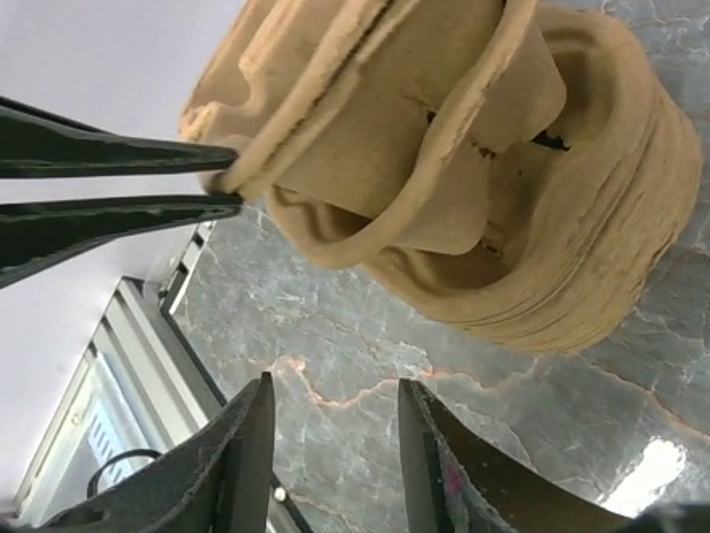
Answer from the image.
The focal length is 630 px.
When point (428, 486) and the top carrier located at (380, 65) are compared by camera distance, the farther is the top carrier located at (380, 65).
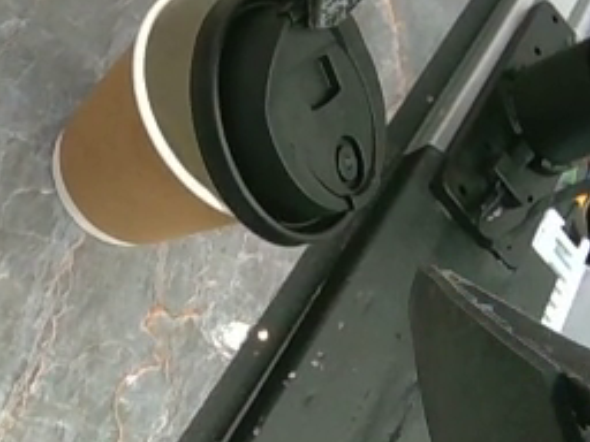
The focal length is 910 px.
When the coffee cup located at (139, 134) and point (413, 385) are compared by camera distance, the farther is point (413, 385).
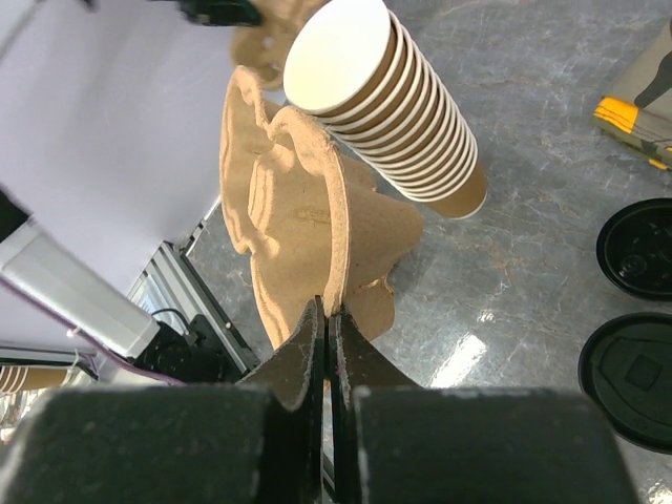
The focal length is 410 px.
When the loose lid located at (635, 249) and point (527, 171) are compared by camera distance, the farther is point (527, 171).
